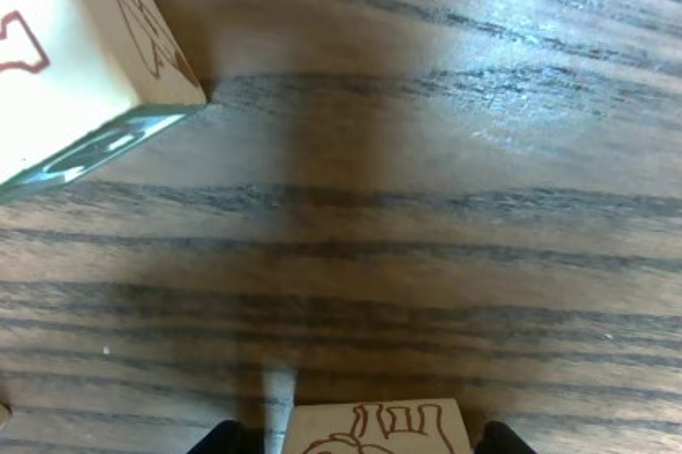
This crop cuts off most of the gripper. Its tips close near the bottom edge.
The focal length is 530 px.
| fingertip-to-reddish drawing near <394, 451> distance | 17 mm. |
